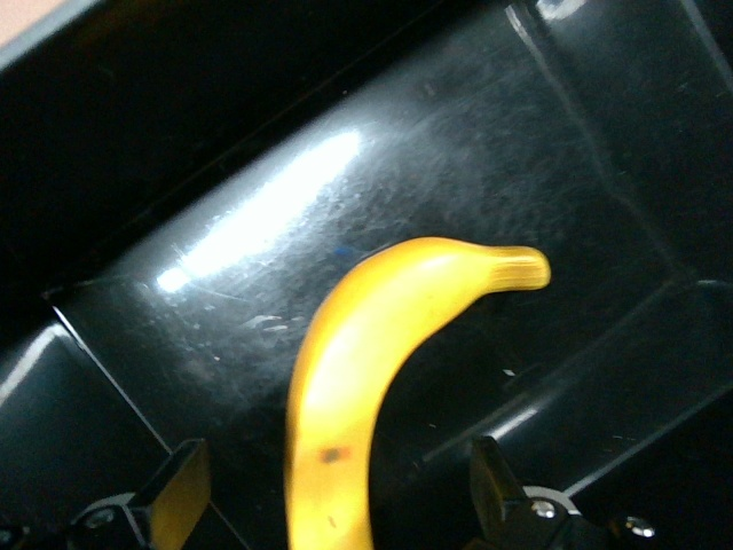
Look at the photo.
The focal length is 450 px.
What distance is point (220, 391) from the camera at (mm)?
Around 197 mm
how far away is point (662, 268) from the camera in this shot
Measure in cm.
Around 20.0 cm
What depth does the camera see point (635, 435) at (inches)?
Around 8.2 in
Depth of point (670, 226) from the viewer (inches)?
Around 7.8 in
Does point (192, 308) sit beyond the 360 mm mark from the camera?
Nope
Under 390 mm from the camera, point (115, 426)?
Yep
